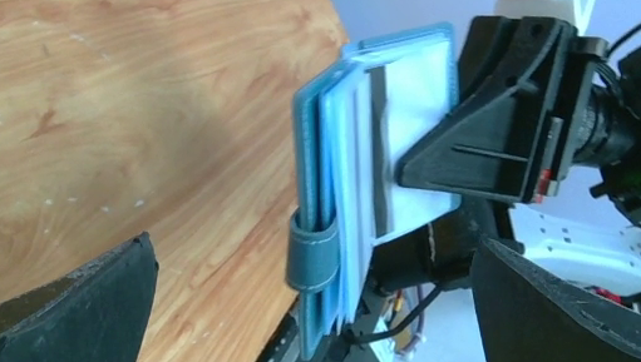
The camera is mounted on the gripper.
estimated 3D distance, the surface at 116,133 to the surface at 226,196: 10.1 cm
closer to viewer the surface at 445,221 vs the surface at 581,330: The surface at 581,330
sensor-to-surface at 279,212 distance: 46.4 cm
